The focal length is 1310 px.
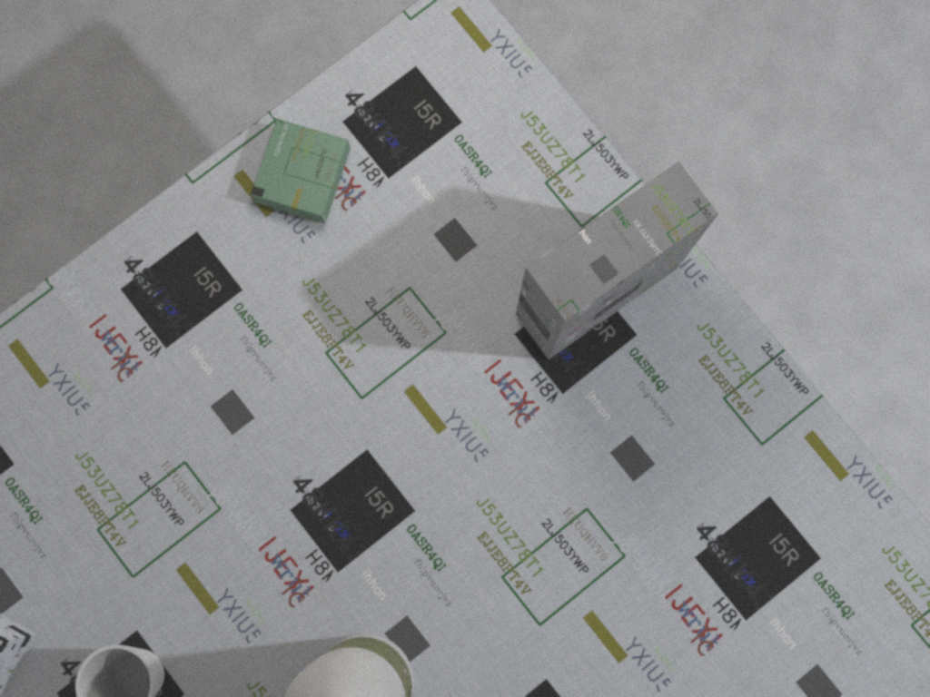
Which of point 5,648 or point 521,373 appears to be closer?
point 5,648

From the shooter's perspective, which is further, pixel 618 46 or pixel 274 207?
pixel 618 46

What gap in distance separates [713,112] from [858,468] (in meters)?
0.843

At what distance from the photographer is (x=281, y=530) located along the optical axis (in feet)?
3.949

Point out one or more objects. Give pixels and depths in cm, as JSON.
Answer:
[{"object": "box", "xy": [301, 171], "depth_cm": 122.5}]

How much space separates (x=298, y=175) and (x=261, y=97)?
2.438 feet

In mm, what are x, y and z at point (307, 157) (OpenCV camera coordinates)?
(-148, -179, 1227)

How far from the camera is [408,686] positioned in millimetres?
1085

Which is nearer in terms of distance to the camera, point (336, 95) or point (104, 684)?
point (104, 684)

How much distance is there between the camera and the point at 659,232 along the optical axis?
3.378 ft

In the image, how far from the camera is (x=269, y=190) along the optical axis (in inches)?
48.11

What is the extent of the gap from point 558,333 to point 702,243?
2.824 feet

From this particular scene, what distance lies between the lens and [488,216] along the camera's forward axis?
124.7cm

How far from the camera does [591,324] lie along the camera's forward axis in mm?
1186

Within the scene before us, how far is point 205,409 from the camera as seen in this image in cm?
122.0

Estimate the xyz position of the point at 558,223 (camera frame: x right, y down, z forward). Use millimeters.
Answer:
(89, -119, 1246)

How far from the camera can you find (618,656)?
1.186 metres

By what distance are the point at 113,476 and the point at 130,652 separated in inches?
6.34
